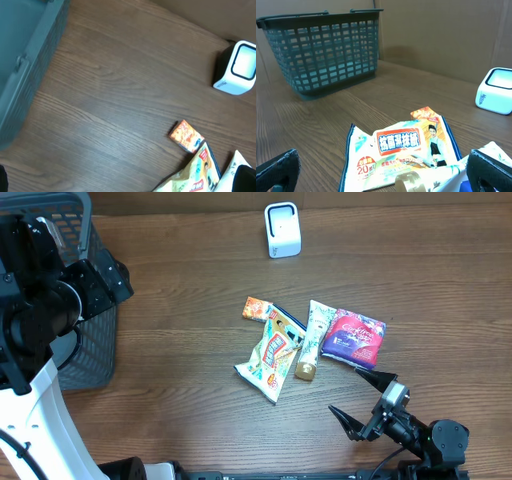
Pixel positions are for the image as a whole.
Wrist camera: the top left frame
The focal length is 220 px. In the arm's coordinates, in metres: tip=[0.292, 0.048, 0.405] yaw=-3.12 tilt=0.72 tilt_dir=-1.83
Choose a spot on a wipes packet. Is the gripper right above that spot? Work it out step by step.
Wipes packet: pixel (185, 186)
Where the gripper would land: (72, 156)
Gap right in the picture ~ 0.251 m
Gap up in the picture ~ -0.064 m
Picture right, in the arm's axes = (cos(yaw), sin(yaw)) = (cos(-3.12), sin(-3.12)) = (-1.000, -0.022)
Picture up, in the arm's axes = (-sin(yaw), cos(yaw)) = (0.022, -1.000)
Move = gap right * picture right + gap up * picture up = 0.251 * (-1.000, -0.022) + (-0.064) * (0.022, -1.000) = (-0.252, 0.058) m
Target = tip + move = (0.292, 0.048) + (-0.252, 0.058) = (0.040, 0.106) m
Distance to move = sqrt((-0.252)**2 + 0.058**2) = 0.259 m
Lined up (within 0.02 m)? 0.259 >= 0.02, so no
